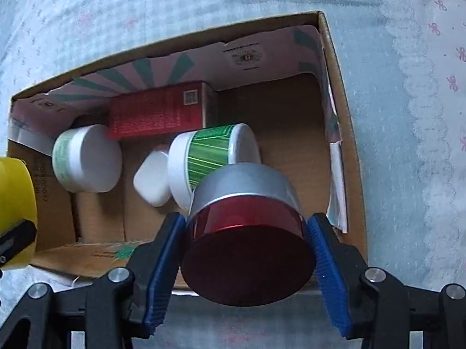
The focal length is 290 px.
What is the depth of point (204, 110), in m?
0.231
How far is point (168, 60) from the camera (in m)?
0.199
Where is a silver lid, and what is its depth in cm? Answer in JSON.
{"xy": [246, 180], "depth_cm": 11.4}
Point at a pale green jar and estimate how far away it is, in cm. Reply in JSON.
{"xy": [83, 157], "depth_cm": 22.7}
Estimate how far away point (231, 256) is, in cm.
9.6
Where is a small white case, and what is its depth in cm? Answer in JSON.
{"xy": [151, 180], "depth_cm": 25.8}
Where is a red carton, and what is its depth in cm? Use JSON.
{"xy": [160, 110], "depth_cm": 24.0}
